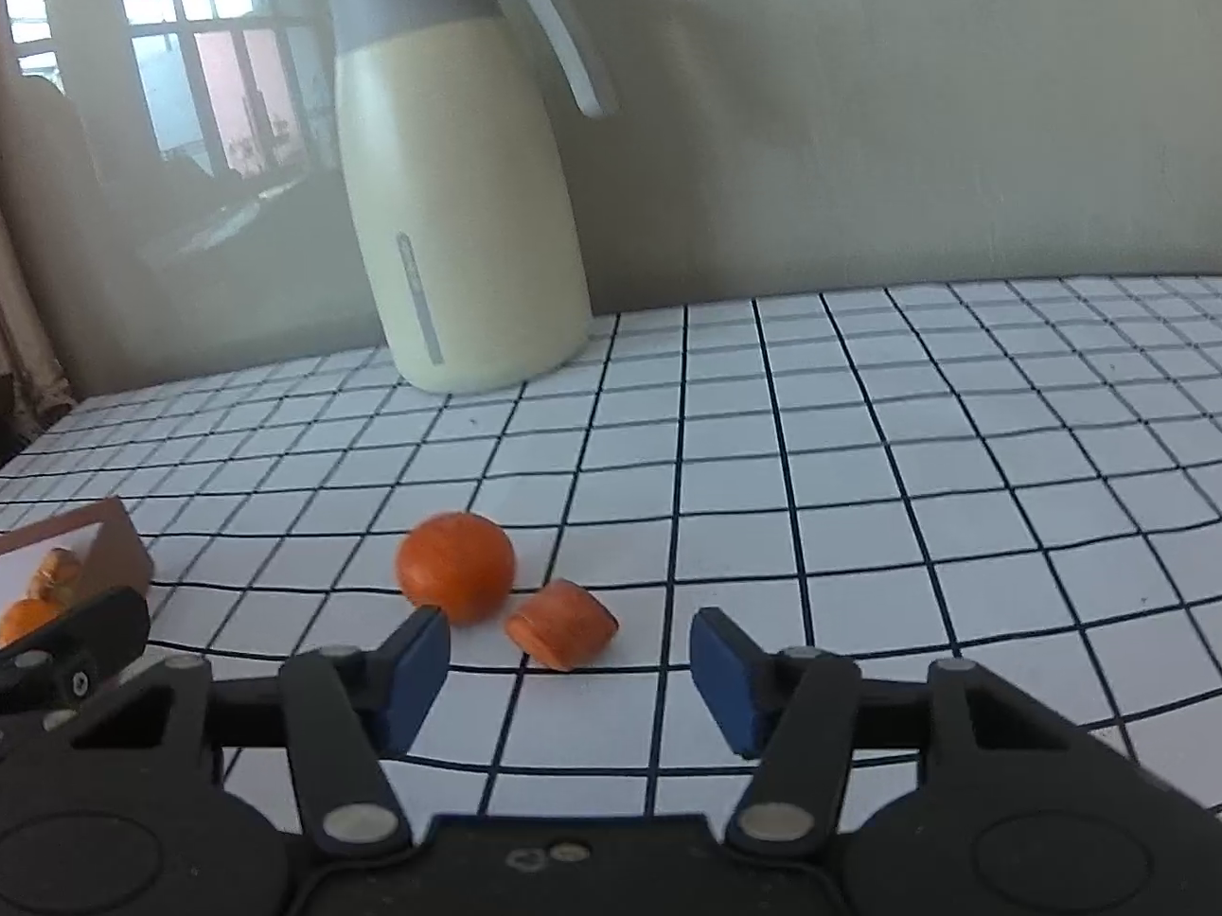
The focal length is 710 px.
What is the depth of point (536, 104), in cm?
36.8
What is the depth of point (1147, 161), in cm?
37.0
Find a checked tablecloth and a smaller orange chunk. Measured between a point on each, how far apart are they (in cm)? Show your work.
Checked tablecloth: pixel (1015, 476), depth ≈ 25.3 cm
Smaller orange chunk: pixel (562, 625), depth ≈ 21.1 cm
Offset across the image ≈ 19.2 cm
Depth offset = 25.3 - 21.1 = 4.2 cm
Total distance = √(offset across the image² + depth offset²) = √(19.2² + 4.2²) = 19.7 cm
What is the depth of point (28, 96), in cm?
48.8
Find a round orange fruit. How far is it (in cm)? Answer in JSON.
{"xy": [456, 580], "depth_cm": 23.4}
